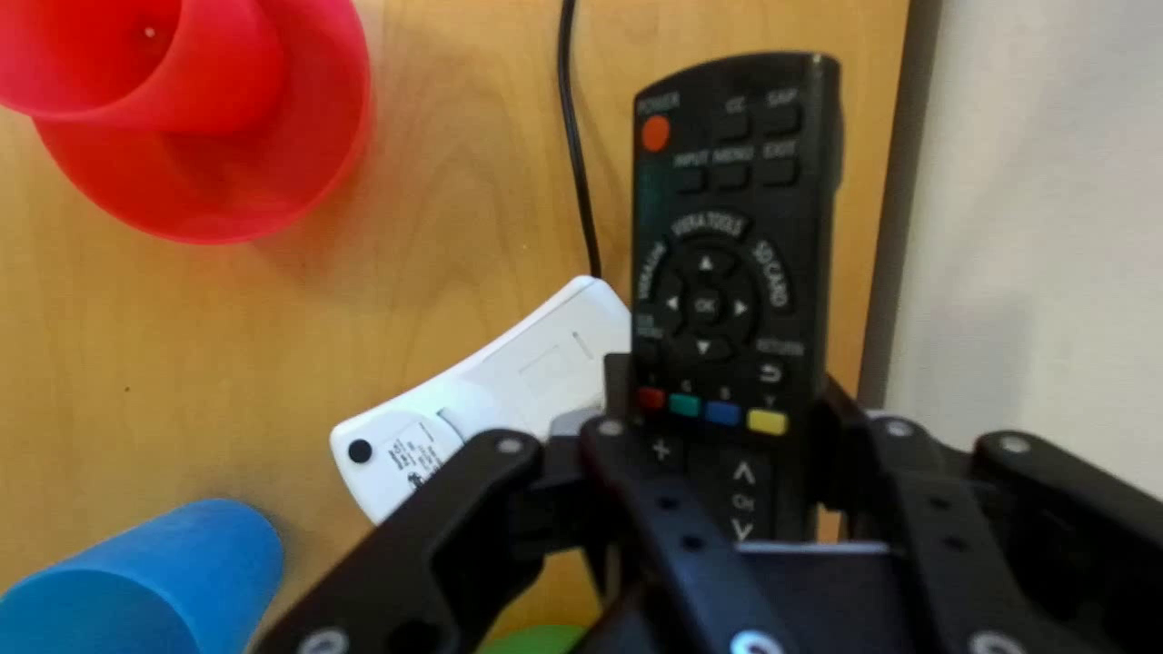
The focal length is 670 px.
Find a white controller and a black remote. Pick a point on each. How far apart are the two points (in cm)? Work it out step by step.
White controller: pixel (527, 380), depth ≈ 26.9 cm
Black remote: pixel (737, 121), depth ≈ 13.0 cm
Gap in the image plane ≈ 8.1 cm
Depth gap = 26.9 - 13.0 = 13.9 cm
Straight-line distance = √(gap in the image plane² + depth gap²) = √(8.1² + 13.9²) = 16.1 cm
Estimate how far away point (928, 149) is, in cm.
28.9
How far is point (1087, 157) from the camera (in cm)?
27.1
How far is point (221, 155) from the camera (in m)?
0.274
